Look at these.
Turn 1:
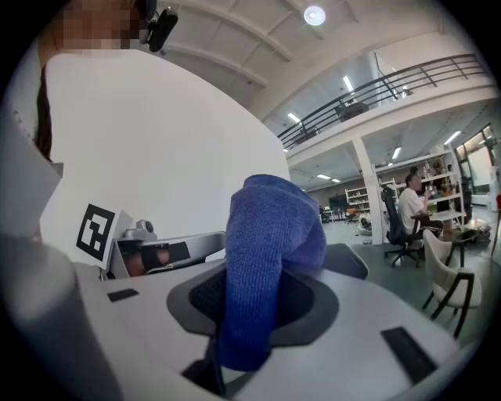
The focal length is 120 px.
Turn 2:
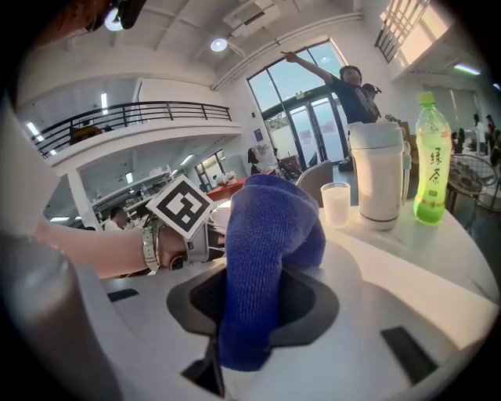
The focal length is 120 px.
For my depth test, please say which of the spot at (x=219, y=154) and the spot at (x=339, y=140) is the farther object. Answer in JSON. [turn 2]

{"result": "spot at (x=219, y=154)"}

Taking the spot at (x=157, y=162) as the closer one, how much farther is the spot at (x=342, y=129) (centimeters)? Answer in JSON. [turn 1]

{"result_cm": 148}

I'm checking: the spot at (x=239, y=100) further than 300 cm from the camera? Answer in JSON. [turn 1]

{"result": true}

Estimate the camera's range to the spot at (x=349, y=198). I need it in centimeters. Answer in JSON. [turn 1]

{"result_cm": 552}

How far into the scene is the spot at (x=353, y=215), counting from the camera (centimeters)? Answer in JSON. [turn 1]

{"result_cm": 492}

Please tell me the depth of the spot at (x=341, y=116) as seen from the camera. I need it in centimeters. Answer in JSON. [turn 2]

{"result_cm": 267}

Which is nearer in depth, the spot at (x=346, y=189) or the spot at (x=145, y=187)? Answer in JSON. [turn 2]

{"result": "spot at (x=346, y=189)"}

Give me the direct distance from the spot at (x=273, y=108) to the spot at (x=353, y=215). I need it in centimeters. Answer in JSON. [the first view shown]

{"result_cm": 621}

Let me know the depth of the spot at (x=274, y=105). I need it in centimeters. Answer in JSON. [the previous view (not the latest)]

{"result_cm": 381}

